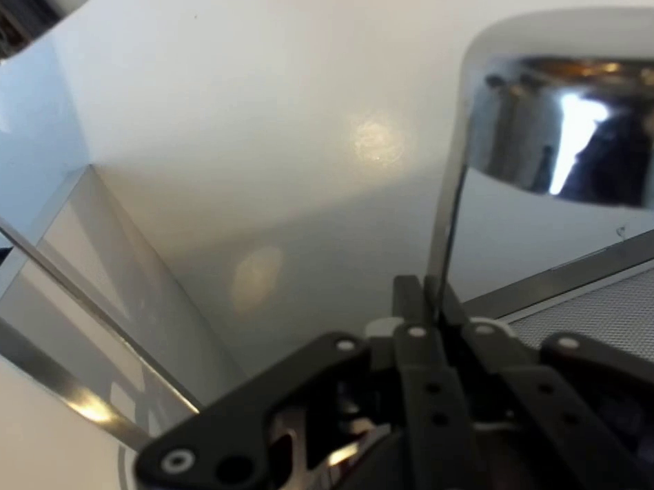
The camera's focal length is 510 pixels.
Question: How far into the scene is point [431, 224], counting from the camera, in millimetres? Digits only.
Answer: 416

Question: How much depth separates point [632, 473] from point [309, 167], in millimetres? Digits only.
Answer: 304

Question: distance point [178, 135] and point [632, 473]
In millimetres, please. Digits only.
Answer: 335

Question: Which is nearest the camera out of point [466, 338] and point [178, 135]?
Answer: point [466, 338]

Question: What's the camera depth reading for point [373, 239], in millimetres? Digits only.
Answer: 416

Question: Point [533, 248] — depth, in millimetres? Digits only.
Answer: 441

